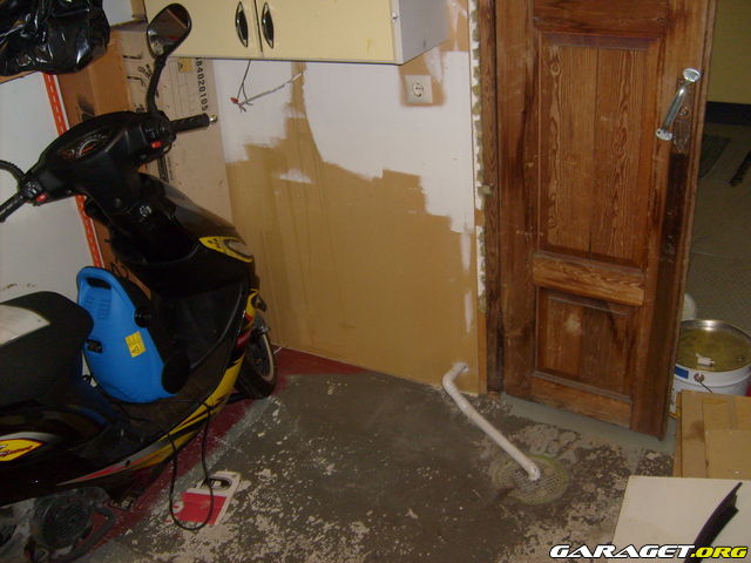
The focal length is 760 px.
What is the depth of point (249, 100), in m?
2.39
